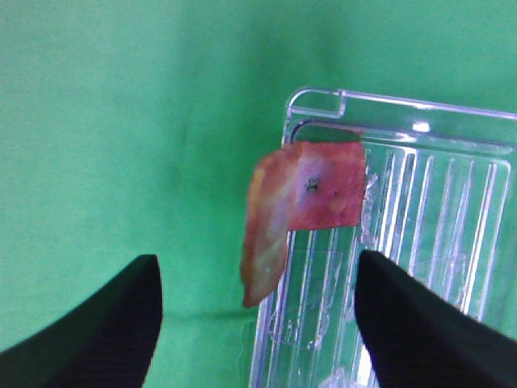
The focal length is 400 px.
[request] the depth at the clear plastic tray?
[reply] about 20.8 cm
